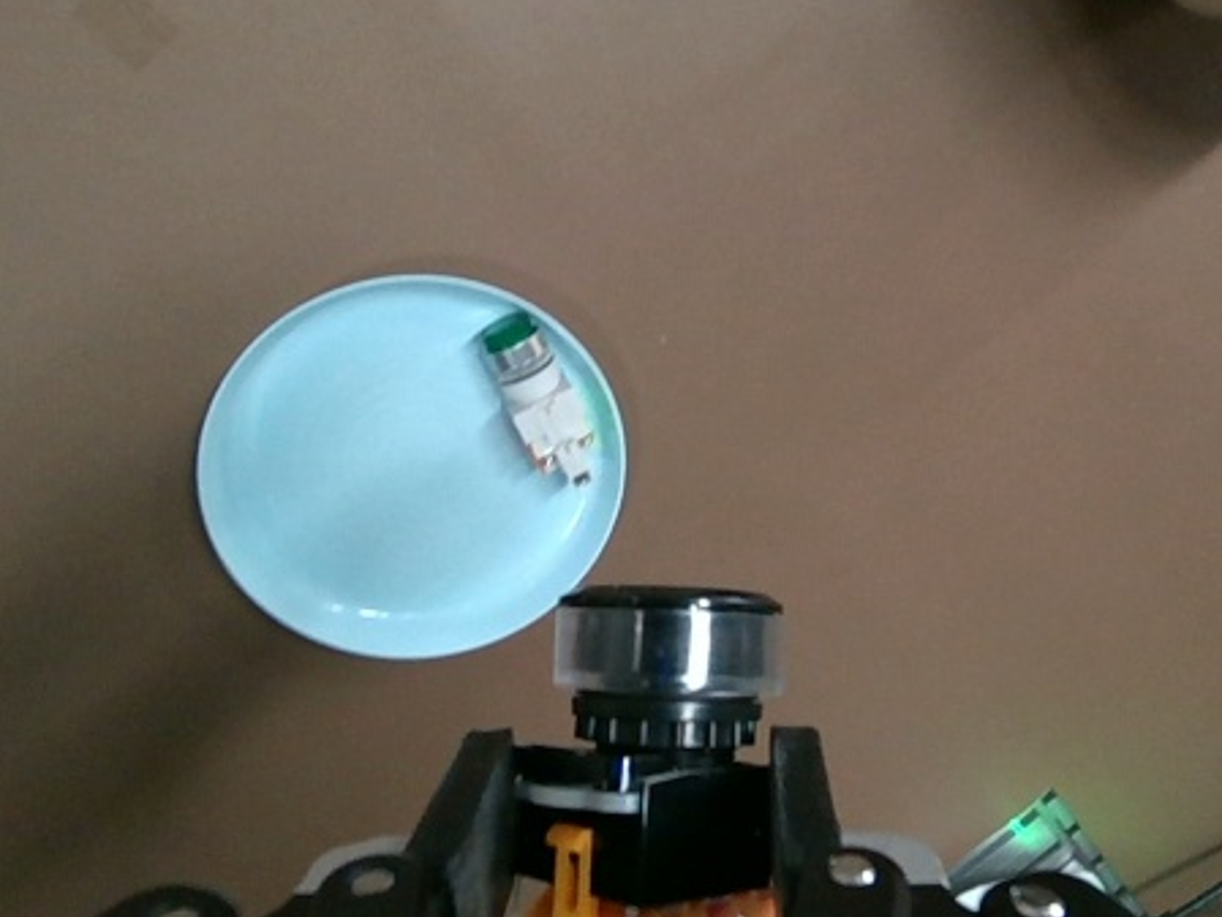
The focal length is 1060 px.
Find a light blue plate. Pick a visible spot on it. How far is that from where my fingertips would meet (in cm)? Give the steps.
Where the fingertips would meet: pixel (642, 788), depth ≈ 16.4 cm
Light blue plate: pixel (376, 502), depth ≈ 48.2 cm
Forward = object depth - fingertip depth = 48.2 - 16.4 = 31.8 cm
Right of the fingertips ≈ -14.2 cm
Down from the fingertips ≈ -1.1 cm
Straight-line distance = sqrt(forward^2 + right^2 + down^2) = sqrt(31.8^2 + (-14.2)^2 + (-1.1)^2) = 34.8 cm
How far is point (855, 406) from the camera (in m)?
0.537
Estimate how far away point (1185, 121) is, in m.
0.536
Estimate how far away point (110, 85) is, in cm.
40.2
